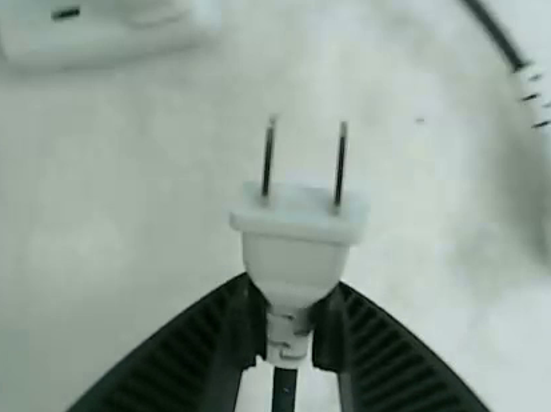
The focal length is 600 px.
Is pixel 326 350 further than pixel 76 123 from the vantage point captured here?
No

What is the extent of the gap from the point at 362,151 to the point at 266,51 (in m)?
0.035

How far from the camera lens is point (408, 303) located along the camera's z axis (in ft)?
0.537

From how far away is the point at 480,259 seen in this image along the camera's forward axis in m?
0.159

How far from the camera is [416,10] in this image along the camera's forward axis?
0.146 metres

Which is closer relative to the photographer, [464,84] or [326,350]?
[326,350]

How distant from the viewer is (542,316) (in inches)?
6.30

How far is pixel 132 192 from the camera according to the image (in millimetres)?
165

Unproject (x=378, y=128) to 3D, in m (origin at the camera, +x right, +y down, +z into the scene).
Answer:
(0.026, -0.020, 0.154)

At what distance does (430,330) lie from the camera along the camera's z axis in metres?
0.165

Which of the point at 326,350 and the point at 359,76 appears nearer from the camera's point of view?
the point at 326,350

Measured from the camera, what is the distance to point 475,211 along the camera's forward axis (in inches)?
6.14

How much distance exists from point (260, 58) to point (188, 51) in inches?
0.72

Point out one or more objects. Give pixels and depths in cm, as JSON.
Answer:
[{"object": "plug", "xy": [295, 230], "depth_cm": 12.1}, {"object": "outlet socket", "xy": [55, 3], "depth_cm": 14.9}]

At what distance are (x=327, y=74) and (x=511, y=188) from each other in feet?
0.185

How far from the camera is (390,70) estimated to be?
15.0 centimetres

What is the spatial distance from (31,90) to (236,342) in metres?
0.091

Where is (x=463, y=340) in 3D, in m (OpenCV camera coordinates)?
(0.053, 0.038, 0.164)
